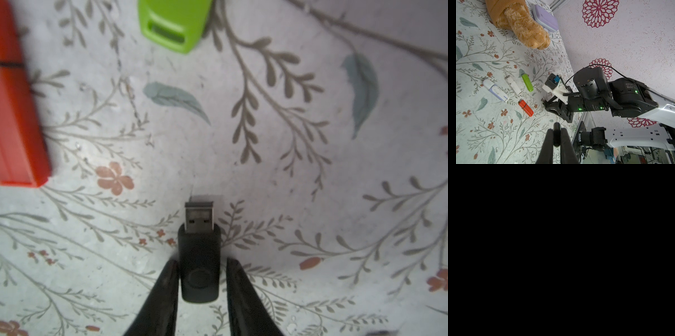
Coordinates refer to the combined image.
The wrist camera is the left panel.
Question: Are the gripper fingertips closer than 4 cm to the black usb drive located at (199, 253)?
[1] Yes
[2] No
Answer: [1] Yes

